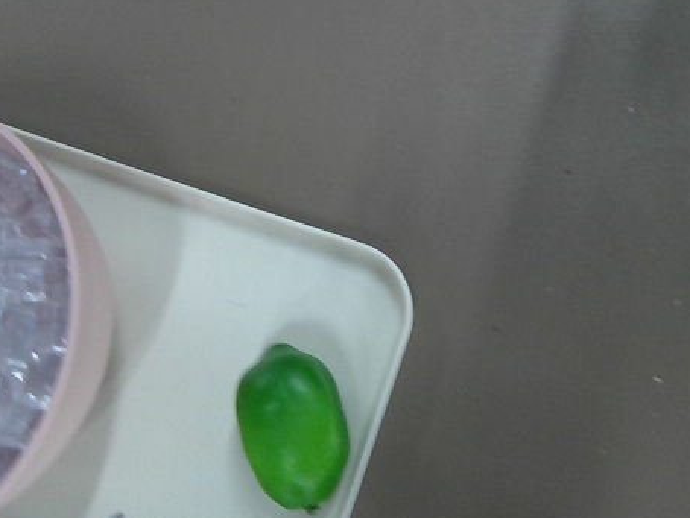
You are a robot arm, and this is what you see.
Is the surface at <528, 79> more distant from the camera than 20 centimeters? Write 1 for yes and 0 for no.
1
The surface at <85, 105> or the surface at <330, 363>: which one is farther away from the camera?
The surface at <85, 105>.
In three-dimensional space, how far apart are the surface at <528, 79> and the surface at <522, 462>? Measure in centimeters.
About 18.9 centimeters.
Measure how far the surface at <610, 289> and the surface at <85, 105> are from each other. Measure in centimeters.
About 30.4 centimeters.
